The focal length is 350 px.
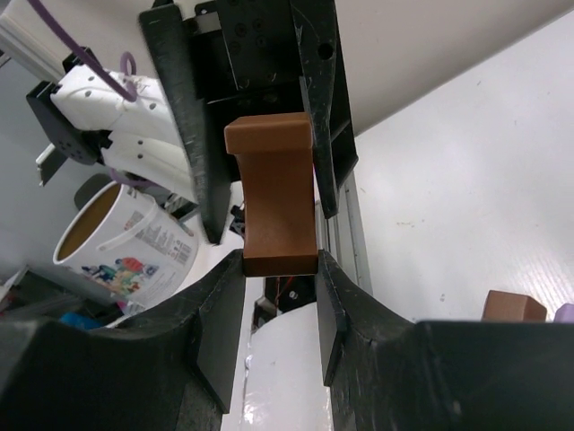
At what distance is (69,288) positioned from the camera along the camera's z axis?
2548mm

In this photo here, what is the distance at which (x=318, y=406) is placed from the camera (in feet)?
1.311

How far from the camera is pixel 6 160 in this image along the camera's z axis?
2.058m

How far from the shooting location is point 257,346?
20.55 inches

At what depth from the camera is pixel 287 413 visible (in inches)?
16.54

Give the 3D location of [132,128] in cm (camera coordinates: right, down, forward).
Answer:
(-18.3, -9.4, 39.3)

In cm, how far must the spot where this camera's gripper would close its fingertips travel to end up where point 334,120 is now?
9.0

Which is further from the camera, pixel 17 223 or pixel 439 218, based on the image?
pixel 17 223

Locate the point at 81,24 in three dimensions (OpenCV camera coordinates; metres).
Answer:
(-0.379, -0.334, 0.617)

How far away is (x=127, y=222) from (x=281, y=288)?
14.25 inches

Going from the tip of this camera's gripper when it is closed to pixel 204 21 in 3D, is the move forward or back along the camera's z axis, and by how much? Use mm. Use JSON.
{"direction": "forward", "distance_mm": 38}

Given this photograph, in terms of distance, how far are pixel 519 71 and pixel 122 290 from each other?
836 millimetres

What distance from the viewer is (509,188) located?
1.386 ft

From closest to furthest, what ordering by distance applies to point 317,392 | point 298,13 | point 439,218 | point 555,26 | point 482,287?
point 298,13 → point 482,287 → point 317,392 → point 439,218 → point 555,26

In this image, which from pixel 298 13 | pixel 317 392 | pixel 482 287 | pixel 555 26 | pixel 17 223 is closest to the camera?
pixel 298 13

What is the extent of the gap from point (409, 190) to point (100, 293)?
108.84 inches

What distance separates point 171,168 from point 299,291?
0.832 ft

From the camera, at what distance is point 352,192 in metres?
0.607

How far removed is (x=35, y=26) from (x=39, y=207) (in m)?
2.062

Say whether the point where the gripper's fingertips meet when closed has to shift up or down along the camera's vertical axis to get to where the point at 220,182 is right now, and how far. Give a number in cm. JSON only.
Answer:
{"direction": "up", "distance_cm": 3.3}

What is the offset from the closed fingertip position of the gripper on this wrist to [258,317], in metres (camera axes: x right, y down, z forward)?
(-0.053, 0.149, 0.418)

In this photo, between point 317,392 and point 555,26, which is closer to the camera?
point 317,392

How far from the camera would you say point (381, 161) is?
1.987ft

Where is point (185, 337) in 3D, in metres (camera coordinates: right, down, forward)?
(-0.021, 0.023, 0.066)

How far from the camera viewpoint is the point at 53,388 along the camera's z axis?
0.036 metres

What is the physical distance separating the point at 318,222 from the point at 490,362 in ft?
1.855

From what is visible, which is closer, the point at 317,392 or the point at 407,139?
the point at 317,392
